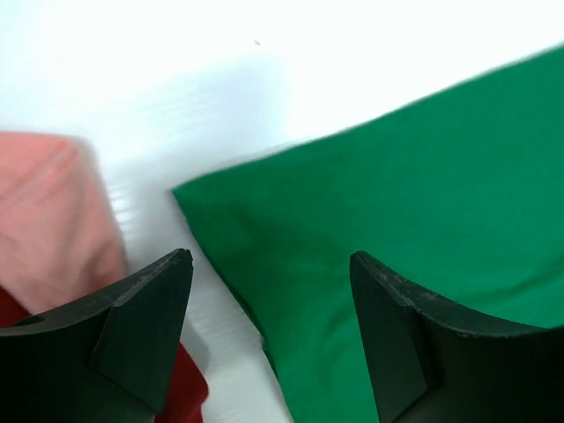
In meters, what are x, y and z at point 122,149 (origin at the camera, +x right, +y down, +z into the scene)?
(-0.077, -0.032, 0.164)

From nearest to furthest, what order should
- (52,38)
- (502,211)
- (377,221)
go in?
1. (52,38)
2. (377,221)
3. (502,211)

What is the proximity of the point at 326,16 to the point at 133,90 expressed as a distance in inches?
4.09

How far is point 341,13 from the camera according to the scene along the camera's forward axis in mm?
178

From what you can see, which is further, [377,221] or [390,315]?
[377,221]

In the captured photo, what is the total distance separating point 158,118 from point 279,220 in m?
0.08

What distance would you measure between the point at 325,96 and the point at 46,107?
134 millimetres

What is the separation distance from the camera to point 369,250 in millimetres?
200

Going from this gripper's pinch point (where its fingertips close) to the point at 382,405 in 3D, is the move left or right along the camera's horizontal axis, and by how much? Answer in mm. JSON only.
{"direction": "right", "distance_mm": 35}

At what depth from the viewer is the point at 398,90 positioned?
7.55 inches

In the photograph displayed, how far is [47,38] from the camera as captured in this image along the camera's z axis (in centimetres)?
15.1

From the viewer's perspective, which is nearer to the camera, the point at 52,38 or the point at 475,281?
the point at 52,38

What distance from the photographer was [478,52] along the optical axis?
200 millimetres

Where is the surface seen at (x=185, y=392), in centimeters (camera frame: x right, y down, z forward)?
(-4.8, 8.5, 16.4)

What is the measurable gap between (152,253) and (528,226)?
0.23 metres

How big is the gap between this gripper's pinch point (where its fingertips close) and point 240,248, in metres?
0.04

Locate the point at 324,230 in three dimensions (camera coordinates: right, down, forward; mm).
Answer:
(22, 8, 191)

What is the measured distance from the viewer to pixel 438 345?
6.4cm

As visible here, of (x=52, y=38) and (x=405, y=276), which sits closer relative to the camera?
(x=52, y=38)

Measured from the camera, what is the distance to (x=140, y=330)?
96 millimetres

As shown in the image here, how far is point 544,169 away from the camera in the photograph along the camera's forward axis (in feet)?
0.72

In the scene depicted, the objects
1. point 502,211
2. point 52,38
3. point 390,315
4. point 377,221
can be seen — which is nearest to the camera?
point 390,315

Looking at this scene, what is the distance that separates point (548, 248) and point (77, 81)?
0.29 m

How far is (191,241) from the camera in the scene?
178 mm

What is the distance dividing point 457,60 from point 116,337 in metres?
0.22

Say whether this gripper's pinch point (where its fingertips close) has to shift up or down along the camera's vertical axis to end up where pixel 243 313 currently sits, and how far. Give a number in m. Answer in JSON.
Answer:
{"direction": "down", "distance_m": 0.037}

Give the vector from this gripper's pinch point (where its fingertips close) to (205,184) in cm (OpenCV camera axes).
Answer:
(-3.4, -3.2, 2.5)
